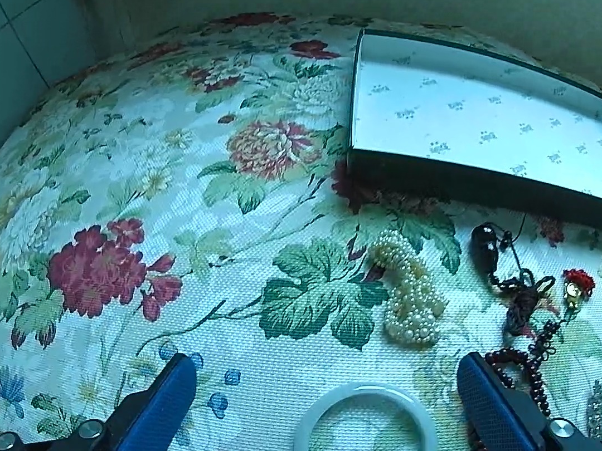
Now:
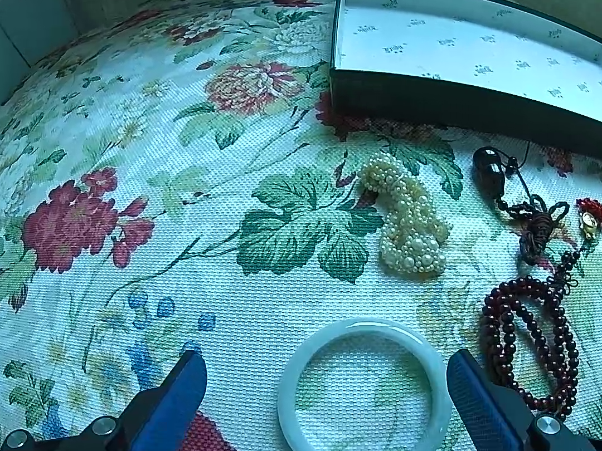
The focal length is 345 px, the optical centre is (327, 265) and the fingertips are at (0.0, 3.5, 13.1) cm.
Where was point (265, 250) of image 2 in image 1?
[284, 317]
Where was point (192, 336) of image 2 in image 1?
[219, 389]
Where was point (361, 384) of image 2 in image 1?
[363, 435]
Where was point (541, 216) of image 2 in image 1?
[528, 291]
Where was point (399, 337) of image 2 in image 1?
[396, 398]
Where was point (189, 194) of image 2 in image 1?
[214, 257]
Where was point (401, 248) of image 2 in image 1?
[403, 321]
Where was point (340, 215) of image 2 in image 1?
[351, 287]
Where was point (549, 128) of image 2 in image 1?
[545, 203]
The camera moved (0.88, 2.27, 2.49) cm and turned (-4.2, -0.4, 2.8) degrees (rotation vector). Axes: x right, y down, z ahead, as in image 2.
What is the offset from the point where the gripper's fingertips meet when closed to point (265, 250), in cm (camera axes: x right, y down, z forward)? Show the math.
Same point in image 1: (284, 317)
Lens distortion: small
Corrected for the turn = (284, 317) rotated by (4.2, 0.4, -2.8) degrees = (289, 293)
Parallax in y = 293 - 250 = 43 px
Pixels from centre = 293 - 265 = 28 px
Depth = (focal length * move down - pixels from centre * move ahead) / parallax = (345 * 2.27 - 28 * 2.49) / 43 = (783.15 - 69.72) / 43 = 713.43 / 43 = 16.6 cm
Right of the camera = (x - centre x) * depth / focal length = (265 - 327) * 16.6 / 345 = -3.0 cm
Down from the camera = (y - centre y) * depth / focal length = (250 - 265) * 16.6 / 345 = -0.7 cm
Offset = (right, down, depth) - fingertips = (-3.0, -0.7, 16.6) - (0.0, 3.5, 13.1) = (-3.0, -4.2, 3.5) cm
Would closing now pinch that exact spot? no
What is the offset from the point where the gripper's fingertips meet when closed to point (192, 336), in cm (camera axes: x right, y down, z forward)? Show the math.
Same point in image 1: (219, 389)
Lens distortion: noticeable, but triangulation still works here
Corrected for the turn = (219, 389) rotated by (4.2, 0.4, -2.8) degrees = (230, 366)
Parallax in x = 230 - 192 = 38 px
Pixels from centre = 230 - 327 = -97 px
Depth = (focal length * move right - pixels from centre * move ahead) / parallax = (345 * 0.88 - (-97) * 2.49) / 38 = (303.6 - (-241.53)) / 38 = 545.13 / 38 = 14.3 cm
Right of the camera: about -6.0 cm
Down from the camera: about 3.2 cm
Offset = (right, down, depth) - fingertips = (-6.0, 3.2, 14.3) - (0.0, 3.5, 13.1) = (-6.0, -0.3, 1.2) cm
Would closing now pinch that exact spot? no
